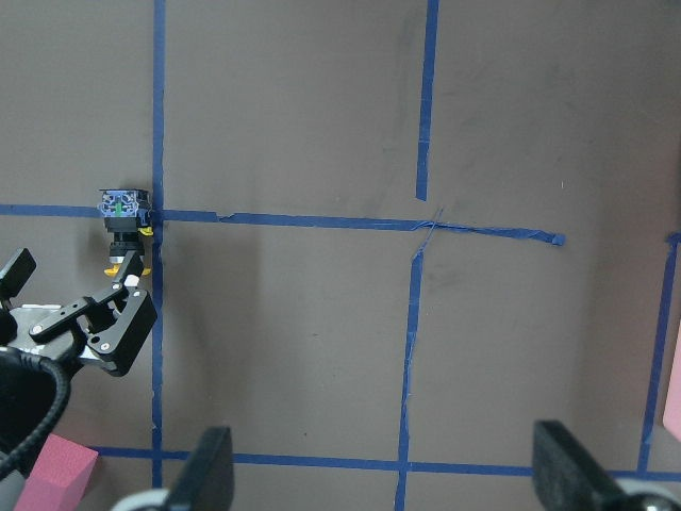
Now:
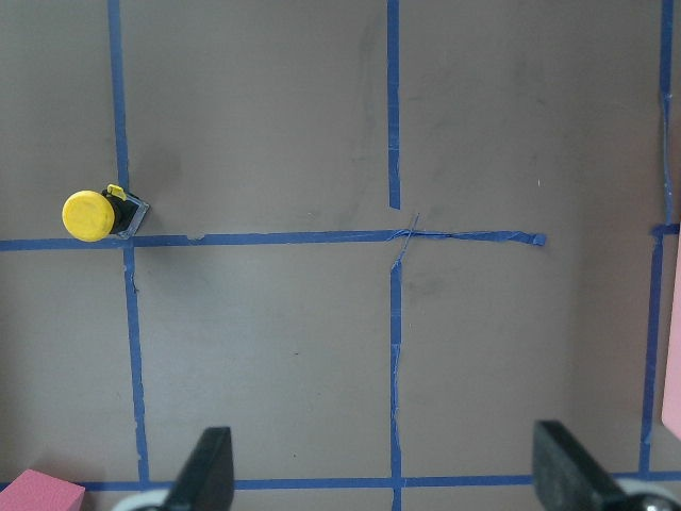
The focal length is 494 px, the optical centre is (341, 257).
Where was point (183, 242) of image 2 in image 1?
[212, 218]
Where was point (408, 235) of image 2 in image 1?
[431, 227]
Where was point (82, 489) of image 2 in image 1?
[96, 453]
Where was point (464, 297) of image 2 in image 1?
[481, 291]
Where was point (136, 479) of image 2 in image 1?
[149, 447]
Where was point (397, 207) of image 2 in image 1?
[423, 198]
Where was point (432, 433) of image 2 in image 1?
[440, 421]
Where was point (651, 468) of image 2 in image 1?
[649, 468]
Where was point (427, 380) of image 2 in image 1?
[439, 369]
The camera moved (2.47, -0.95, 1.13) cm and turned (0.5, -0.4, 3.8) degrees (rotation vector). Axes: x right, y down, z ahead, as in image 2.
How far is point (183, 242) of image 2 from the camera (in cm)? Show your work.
Same point in image 1: (212, 218)
Lens distortion: small
Corrected for the turn = (212, 218) rotated by (-0.5, 0.4, -3.8) degrees = (214, 231)
Shift in x = 214 - 183 = 31 px
Pixels from centre = 214 - 341 = -127 px
Depth = (focal length * move right - pixels from centre * move ahead) / shift = (494 * 2.47 - (-127) * 1.13) / 31 = (1220.18 - (-143.51)) / 31 = 1363.69 / 31 = 44.0 cm
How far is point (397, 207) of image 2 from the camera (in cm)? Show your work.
Same point in image 1: (423, 198)
Lens distortion: small
Corrected for the turn = (423, 198) rotated by (-0.5, 0.4, -3.8) degrees = (423, 197)
Shift in x = 423 - 397 = 26 px
Pixels from centre = 423 - 341 = 82 px
Depth = (focal length * move right - pixels from centre * move ahead) / shift = (494 * 2.47 - 82 * 1.13) / 26 = (1220.18 - 92.66) / 26 = 1127.52 / 26 = 43.4 cm
